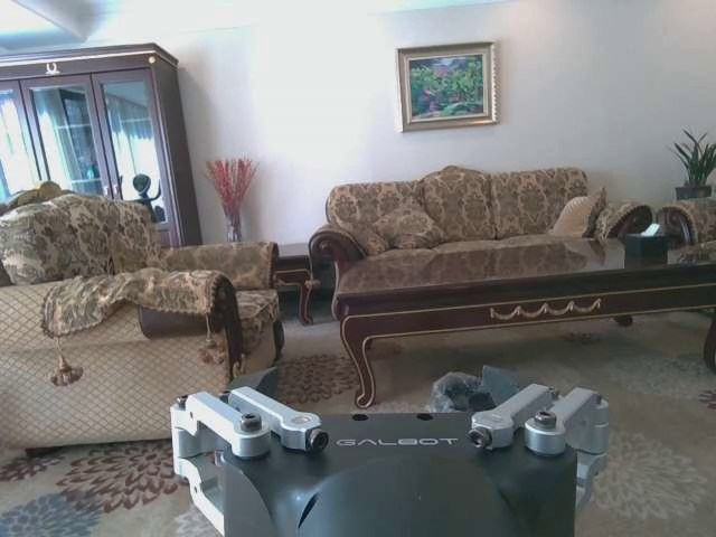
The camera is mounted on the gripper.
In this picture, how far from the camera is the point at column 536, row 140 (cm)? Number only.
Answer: 371.6
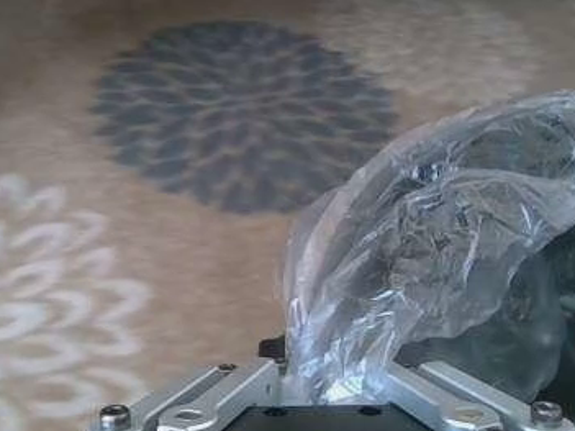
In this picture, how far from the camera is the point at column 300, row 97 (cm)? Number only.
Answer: 82.4
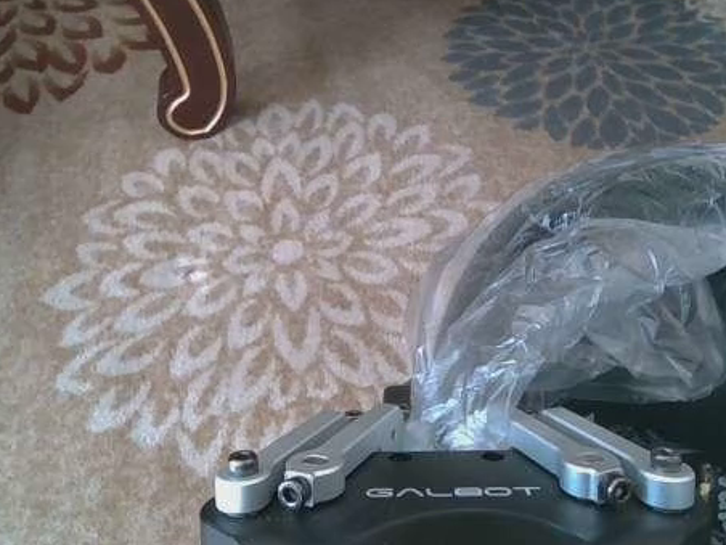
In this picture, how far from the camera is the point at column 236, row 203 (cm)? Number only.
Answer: 67.4
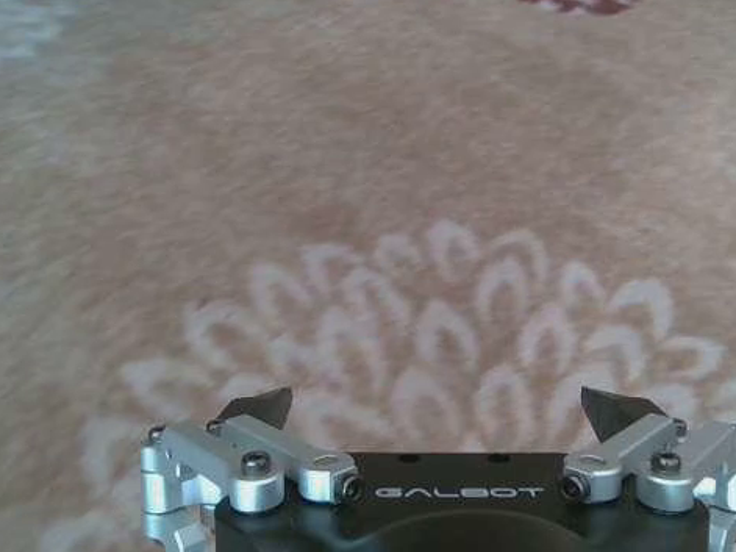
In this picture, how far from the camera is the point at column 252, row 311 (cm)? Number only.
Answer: 38.5
